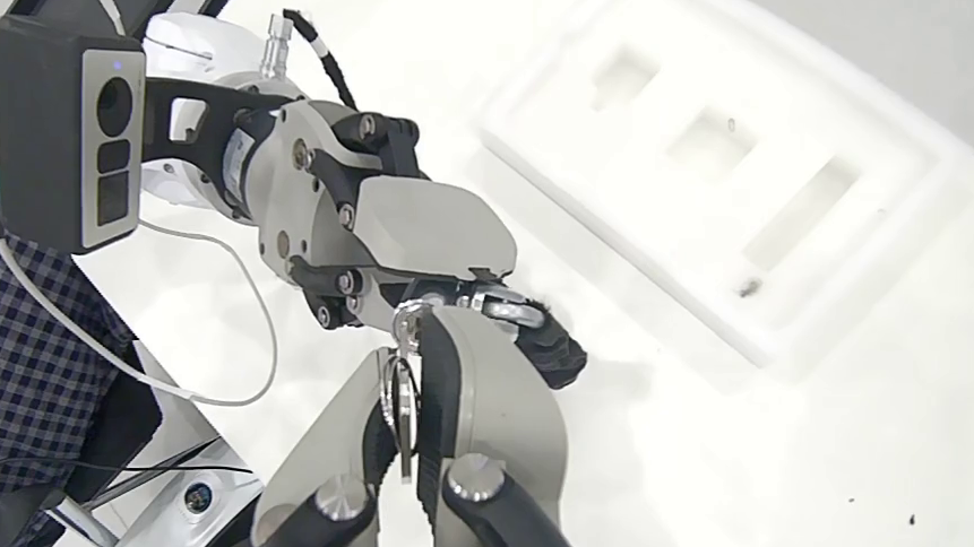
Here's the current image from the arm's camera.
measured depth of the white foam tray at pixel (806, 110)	39.6 centimeters
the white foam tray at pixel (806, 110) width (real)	21.7 centimeters
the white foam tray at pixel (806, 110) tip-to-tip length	33.7 centimeters
